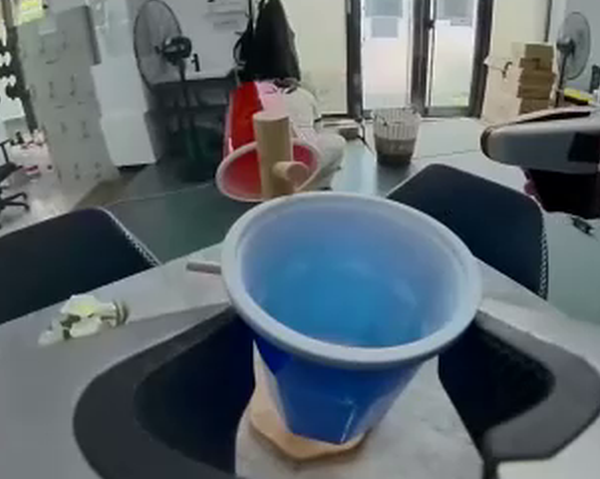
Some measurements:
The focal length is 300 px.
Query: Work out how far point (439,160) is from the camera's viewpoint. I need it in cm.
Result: 232
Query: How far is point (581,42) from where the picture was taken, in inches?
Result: 78
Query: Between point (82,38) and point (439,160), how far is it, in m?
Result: 3.42
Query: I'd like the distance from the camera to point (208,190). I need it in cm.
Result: 229
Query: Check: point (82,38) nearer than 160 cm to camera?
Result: No
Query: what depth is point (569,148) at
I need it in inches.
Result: 5
